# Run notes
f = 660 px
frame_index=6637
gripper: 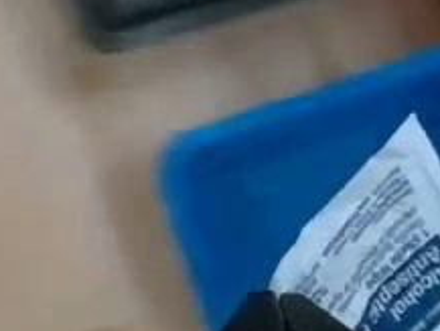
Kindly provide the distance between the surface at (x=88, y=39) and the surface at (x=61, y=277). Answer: distance from the surface at (x=88, y=39) to the surface at (x=61, y=277) is roughly 0.071 m
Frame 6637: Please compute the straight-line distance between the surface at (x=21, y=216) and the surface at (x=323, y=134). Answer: The straight-line distance between the surface at (x=21, y=216) and the surface at (x=323, y=134) is 0.095 m.
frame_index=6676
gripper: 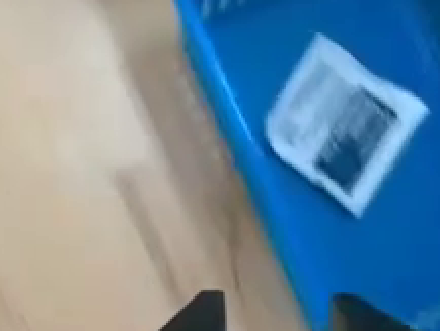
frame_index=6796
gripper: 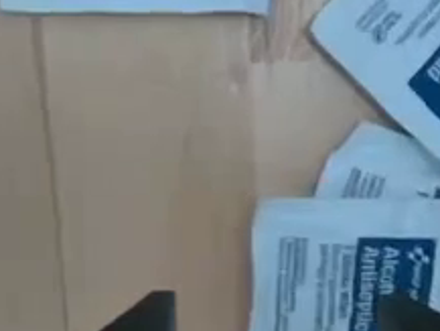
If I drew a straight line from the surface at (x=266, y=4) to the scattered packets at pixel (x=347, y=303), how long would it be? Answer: The distance separating the surface at (x=266, y=4) and the scattered packets at pixel (x=347, y=303) is roughly 0.068 m.
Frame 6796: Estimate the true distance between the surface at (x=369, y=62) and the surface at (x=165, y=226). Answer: The distance separating the surface at (x=369, y=62) and the surface at (x=165, y=226) is roughly 0.057 m.
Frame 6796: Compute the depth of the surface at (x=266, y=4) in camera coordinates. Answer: The z-distance from the camera to the surface at (x=266, y=4) is 0.141 m.
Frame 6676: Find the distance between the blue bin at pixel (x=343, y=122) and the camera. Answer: The blue bin at pixel (x=343, y=122) sits 0.242 m from the camera.
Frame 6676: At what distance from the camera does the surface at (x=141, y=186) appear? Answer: Along the camera's viewing axis, the surface at (x=141, y=186) is 0.229 m out.
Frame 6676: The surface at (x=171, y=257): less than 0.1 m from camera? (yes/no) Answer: No.
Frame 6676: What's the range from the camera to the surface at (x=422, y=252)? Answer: The distance between the lens and the surface at (x=422, y=252) is 0.250 m.
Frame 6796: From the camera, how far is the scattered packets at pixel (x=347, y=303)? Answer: The camera is separated from the scattered packets at pixel (x=347, y=303) by 0.148 m.
